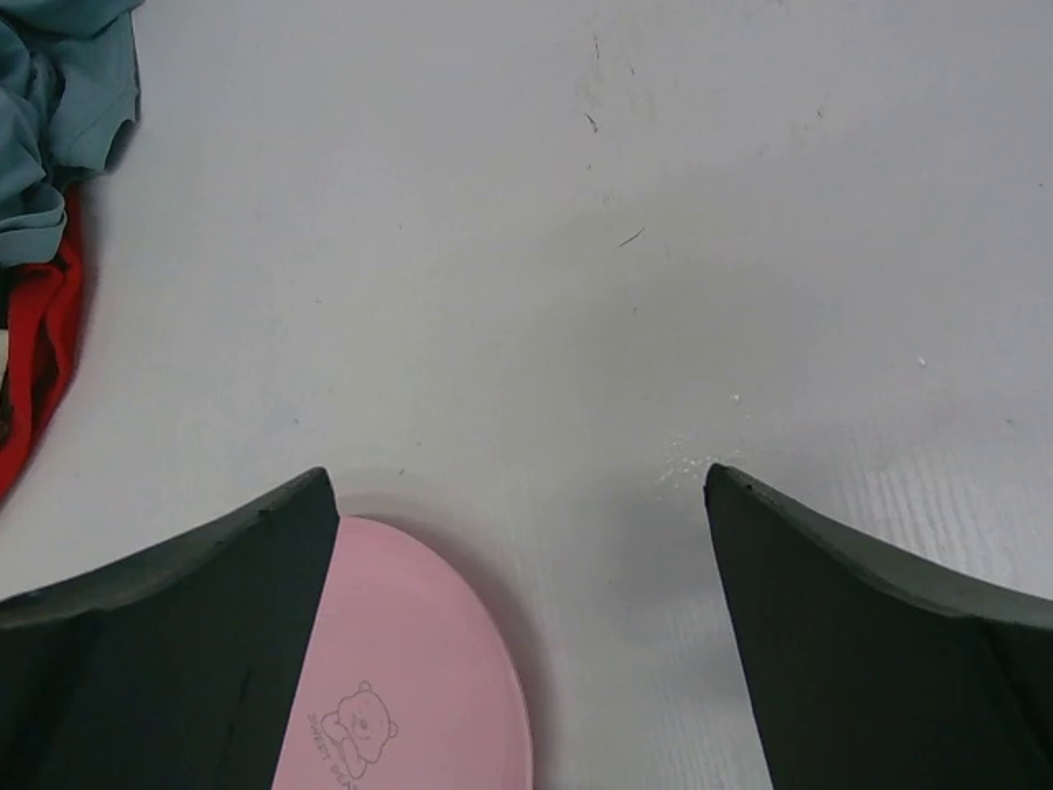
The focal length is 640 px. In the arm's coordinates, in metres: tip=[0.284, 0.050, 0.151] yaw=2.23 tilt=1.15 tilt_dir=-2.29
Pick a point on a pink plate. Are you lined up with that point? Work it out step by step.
Pink plate: pixel (407, 703)
Where the gripper would land if lowered straight down: (653, 512)
Offset right in the picture ≈ -0.118 m
Offset up in the picture ≈ -0.086 m
Picture right, in the arm's axes = (cos(yaw), sin(yaw)) = (cos(2.23), sin(2.23)) = (-0.612, 0.790)
Picture up, in the arm's axes = (-sin(yaw), cos(yaw)) = (-0.790, -0.612)
Move = offset right × picture right + offset up × picture up = -0.118 × (-0.612, 0.790) + (-0.086) × (-0.790, -0.612) = (0.140, -0.041) m
New position = tip + move = (0.284, 0.050) + (0.140, -0.041) = (0.424, 0.009) m
Distance to move = √(0.140² + (-0.041)²) = 0.146 m
Lined up (within 0.02 m)? 0.146 ≥ 0.02, so no
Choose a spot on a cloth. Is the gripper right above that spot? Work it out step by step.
Cloth: pixel (45, 295)
Where the gripper would land if lowered straight down: (653, 512)
Offset right in the picture ≈ -0.392 m
Offset up in the picture ≈ 0.149 m
Picture right, in the arm's axes = (cos(yaw), sin(yaw)) = (cos(2.23), sin(2.23)) = (-0.612, 0.790)
Picture up, in the arm's axes = (-sin(yaw), cos(yaw)) = (-0.790, -0.612)
Move = offset right × picture right + offset up × picture up = -0.392 × (-0.612, 0.790) + 0.149 × (-0.790, -0.612) = (0.122, -0.401) m
New position = tip + move = (0.284, 0.050) + (0.122, -0.401) = (0.406, -0.351) m
Distance to move = √(0.122² + (-0.401)²) = 0.419 m
Lined up (within 0.02 m)? 0.419 ≥ 0.02, so no
